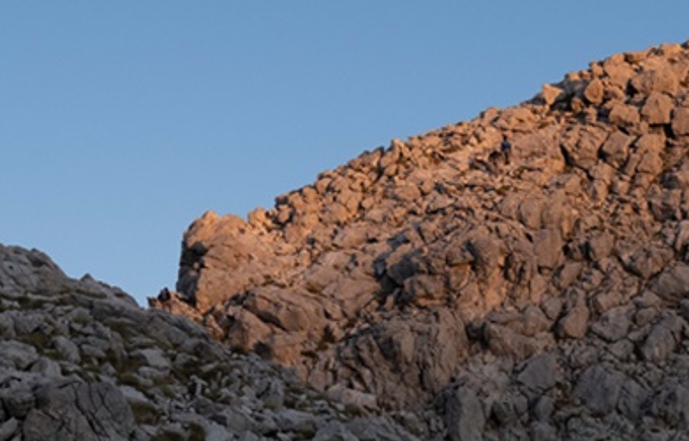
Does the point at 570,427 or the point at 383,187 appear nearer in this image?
the point at 570,427

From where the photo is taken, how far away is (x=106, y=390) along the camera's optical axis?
36890mm

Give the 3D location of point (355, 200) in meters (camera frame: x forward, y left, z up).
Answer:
(62.01, -0.40, 0.78)

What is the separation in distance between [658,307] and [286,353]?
12333mm

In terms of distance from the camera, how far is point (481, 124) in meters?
64.8

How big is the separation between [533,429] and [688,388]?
4873 millimetres

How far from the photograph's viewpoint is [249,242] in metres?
59.7

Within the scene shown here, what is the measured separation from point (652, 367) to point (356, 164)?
58.1 feet

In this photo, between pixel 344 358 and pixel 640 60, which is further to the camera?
pixel 640 60

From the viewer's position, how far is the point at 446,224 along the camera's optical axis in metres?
57.4

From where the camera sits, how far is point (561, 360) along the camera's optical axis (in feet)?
171

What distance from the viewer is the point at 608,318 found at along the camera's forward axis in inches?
2092

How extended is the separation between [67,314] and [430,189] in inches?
844

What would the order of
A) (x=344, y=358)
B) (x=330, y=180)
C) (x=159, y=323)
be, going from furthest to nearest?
(x=330, y=180), (x=344, y=358), (x=159, y=323)

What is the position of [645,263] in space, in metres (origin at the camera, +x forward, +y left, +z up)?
(54.67, -10.07, -1.43)

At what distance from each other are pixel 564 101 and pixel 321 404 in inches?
988

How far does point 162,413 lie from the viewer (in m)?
38.8

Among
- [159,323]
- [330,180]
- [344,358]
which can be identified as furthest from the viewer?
[330,180]

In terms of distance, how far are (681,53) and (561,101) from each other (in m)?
4.97

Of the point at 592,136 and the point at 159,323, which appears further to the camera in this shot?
the point at 592,136

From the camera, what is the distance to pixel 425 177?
61963 millimetres

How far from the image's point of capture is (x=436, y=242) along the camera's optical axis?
56.1 meters

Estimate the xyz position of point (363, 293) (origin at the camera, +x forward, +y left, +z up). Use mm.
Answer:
(56277, -665, -2546)
